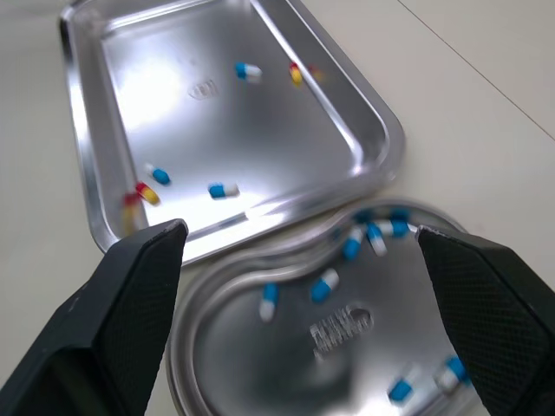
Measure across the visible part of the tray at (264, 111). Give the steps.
Real size ≈ 21.8 cm
Edge pixels: (77, 140), (377, 95)
Size in the image = √((377 − 77)² + (140 − 95)²) = 303 px
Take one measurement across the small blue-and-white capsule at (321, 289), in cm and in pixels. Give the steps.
Real size ≈ 2.1 cm
Edge pixels: (313, 300), (336, 272)
Size in the image = √((336 − 313)² + (300 − 272)²) = 36 px
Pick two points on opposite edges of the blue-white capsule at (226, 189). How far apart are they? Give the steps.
Real size ≈ 2.0 cm
Edge pixels: (209, 191), (238, 189)
Size in the image = √((238 − 209)² + (191 − 189)²) = 29 px
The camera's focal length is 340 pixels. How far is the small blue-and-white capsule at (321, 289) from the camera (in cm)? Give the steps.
Depth = focal length × real size ÷ size in the image = 340 × 2.1 ÷ 36 = 19.8 cm
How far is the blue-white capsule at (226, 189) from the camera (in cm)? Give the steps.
Depth = focal length × real size ÷ size in the image = 340 × 2.0 ÷ 29 = 23.4 cm
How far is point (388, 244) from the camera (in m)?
0.208
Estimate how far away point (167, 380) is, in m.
0.181
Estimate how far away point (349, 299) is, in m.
0.197
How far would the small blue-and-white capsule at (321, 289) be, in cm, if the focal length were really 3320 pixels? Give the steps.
Depth = focal length × real size ÷ size in the image = 3320 × 2.1 ÷ 36 = 193.7 cm
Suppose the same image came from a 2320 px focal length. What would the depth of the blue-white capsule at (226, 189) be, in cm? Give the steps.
Depth = focal length × real size ÷ size in the image = 2320 × 2.0 ÷ 29 = 160.0 cm
